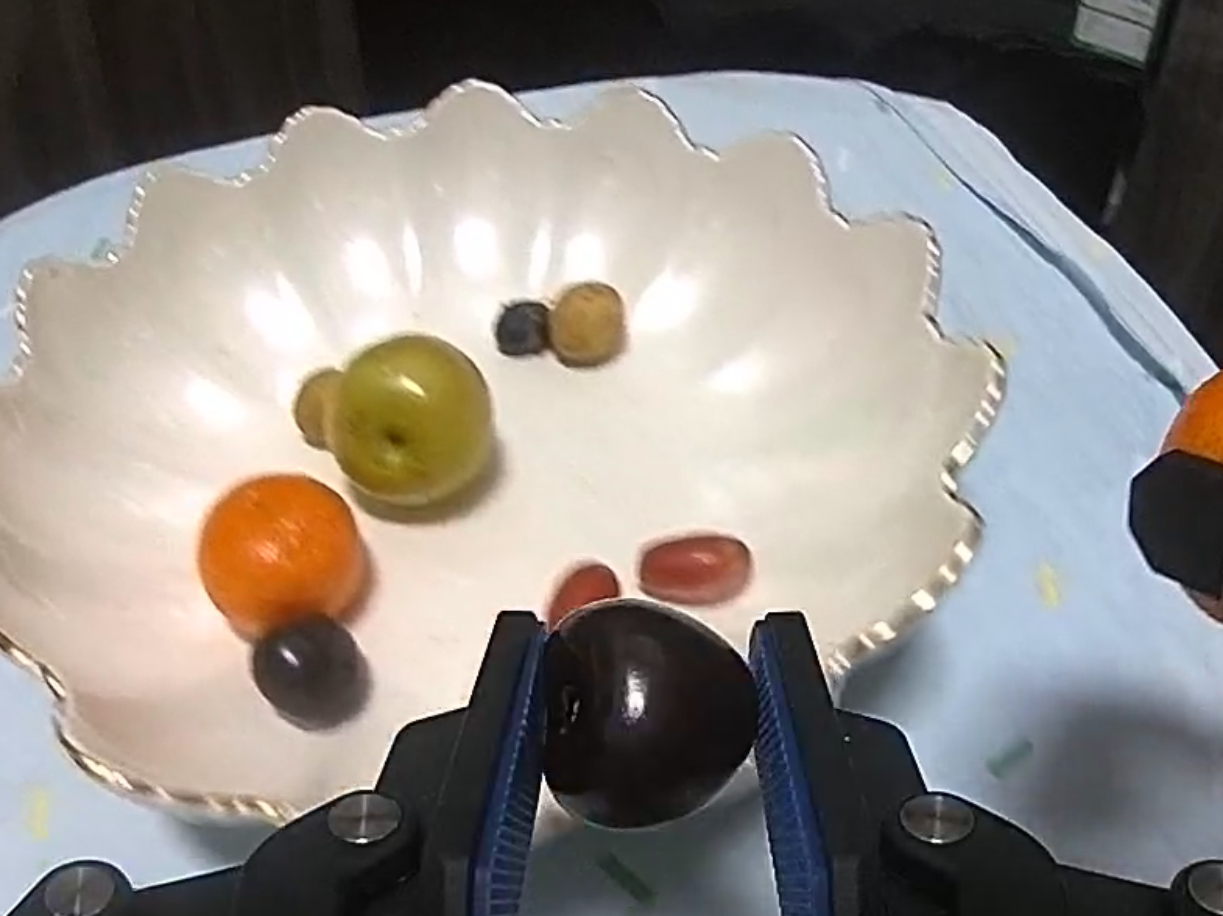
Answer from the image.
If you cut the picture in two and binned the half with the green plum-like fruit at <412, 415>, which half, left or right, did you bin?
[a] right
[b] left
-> b
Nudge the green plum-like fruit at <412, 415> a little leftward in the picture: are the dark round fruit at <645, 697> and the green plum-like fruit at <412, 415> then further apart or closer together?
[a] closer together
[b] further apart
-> b
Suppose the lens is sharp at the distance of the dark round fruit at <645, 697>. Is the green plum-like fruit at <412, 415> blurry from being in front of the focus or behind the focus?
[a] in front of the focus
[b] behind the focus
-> b
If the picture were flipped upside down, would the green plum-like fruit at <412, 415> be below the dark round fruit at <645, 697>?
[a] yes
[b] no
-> a
